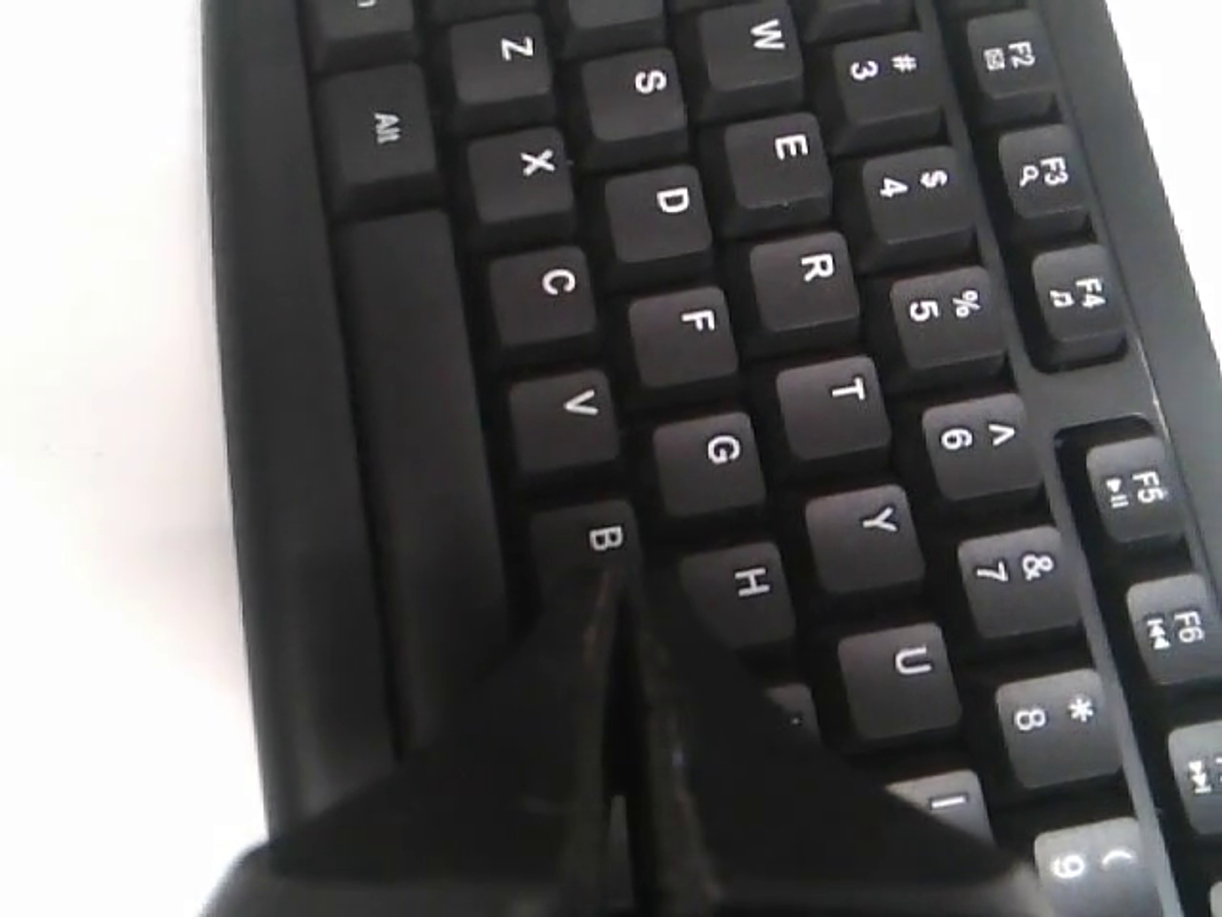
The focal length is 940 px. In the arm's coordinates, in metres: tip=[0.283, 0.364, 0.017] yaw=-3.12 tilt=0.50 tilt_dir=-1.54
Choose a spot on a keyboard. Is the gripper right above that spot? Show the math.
Keyboard: pixel (787, 304)
Spot straight below the gripper: (619, 676)
Offset right in the picture ≈ 0.023 m
Offset up in the picture ≈ 0.054 m
Picture right, in the arm's axes = (cos(yaw), sin(yaw)) = (cos(-3.12), sin(-3.12)) = (-1.000, -0.022)
Picture up, in the arm's axes = (-sin(yaw), cos(yaw)) = (0.022, -1.000)
Move = offset right × picture right + offset up × picture up = 0.023 × (-1.000, -0.022) + 0.054 × (0.022, -1.000) = (-0.022, -0.055) m
Target = tip + move = (0.283, 0.364) + (-0.022, -0.055) = (0.261, 0.309) m
Distance to move = √((-0.022)² + (-0.055)²) = 0.059 m
Lined up (within 0.02 m)? 0.059 ≥ 0.02, so no
